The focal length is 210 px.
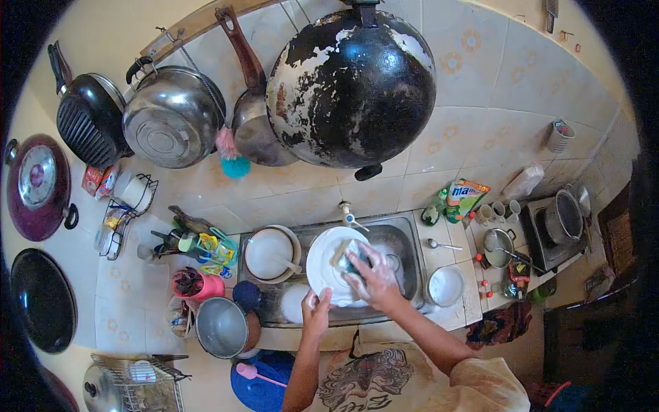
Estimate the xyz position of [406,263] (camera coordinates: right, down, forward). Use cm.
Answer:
(37.1, 25.4, 87.7)

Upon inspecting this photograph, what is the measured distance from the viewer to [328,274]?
1.538 feet

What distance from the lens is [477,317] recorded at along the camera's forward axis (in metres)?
0.552

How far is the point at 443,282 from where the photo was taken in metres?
0.600

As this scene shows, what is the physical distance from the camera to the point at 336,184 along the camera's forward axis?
24.42 inches

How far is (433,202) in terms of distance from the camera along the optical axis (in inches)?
27.91

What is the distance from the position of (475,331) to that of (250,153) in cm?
180.1

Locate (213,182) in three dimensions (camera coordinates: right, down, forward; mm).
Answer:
(-330, -75, 567)

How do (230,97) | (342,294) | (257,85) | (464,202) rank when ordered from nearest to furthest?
(257,85) < (230,97) < (342,294) < (464,202)

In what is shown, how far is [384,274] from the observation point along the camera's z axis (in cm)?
45.2

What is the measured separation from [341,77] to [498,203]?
40.14 inches

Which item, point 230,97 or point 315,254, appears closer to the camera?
point 230,97

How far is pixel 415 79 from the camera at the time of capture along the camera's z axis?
0.224m

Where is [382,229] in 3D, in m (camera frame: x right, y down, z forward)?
(0.245, 0.091, 0.863)

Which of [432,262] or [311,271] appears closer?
[311,271]

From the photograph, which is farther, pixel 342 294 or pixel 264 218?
pixel 264 218

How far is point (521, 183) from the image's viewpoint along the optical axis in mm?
628

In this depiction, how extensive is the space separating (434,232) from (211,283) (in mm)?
918

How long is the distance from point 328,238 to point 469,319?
0.627m

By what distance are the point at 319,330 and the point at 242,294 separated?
1.172ft

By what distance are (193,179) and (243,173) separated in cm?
23.5

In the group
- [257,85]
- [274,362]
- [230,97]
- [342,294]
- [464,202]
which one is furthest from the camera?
[274,362]

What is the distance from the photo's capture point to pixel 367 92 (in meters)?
0.223
